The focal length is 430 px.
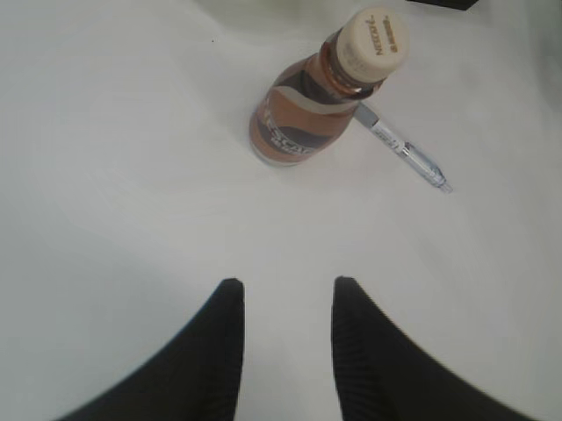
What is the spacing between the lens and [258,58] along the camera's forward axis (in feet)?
1.195

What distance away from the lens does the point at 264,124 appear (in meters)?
0.300

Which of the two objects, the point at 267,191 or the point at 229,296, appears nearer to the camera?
the point at 229,296

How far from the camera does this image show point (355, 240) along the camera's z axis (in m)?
0.365

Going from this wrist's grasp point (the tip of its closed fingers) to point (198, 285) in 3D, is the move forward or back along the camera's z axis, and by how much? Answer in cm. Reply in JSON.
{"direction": "forward", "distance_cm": 20.0}

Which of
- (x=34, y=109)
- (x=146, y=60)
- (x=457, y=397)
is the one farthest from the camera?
(x=146, y=60)

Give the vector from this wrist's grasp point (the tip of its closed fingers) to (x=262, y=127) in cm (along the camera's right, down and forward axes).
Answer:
(-1.6, -8.1, 18.8)

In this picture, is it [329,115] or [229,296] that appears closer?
[229,296]

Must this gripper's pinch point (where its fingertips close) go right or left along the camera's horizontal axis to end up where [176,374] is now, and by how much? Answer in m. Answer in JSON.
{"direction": "left", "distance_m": 0.020}

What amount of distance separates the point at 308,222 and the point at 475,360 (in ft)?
0.638

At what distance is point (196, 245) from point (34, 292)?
4.29 inches

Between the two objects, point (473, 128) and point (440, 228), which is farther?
point (473, 128)

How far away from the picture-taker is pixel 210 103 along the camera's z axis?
1.132ft

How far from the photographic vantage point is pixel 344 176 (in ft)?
1.219

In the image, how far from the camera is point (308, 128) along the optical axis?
0.877 feet

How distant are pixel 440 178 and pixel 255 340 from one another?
217 mm

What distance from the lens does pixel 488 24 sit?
1.473 feet

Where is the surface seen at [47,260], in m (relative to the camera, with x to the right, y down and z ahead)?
(-0.157, 0.044, 0.293)

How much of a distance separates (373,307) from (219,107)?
27.4 centimetres

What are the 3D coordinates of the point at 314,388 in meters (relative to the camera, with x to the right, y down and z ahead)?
(0.026, 0.148, 0.335)

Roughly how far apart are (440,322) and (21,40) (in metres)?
0.397

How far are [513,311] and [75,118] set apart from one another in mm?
407

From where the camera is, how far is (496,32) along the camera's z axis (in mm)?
450

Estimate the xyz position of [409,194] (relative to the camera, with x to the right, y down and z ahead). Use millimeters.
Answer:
(115, -2, 389)

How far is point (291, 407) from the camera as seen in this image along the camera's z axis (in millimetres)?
327

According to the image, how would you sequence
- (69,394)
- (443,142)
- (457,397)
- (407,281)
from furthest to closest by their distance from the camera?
1. (443,142)
2. (407,281)
3. (69,394)
4. (457,397)

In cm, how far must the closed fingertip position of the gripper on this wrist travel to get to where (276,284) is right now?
22.1
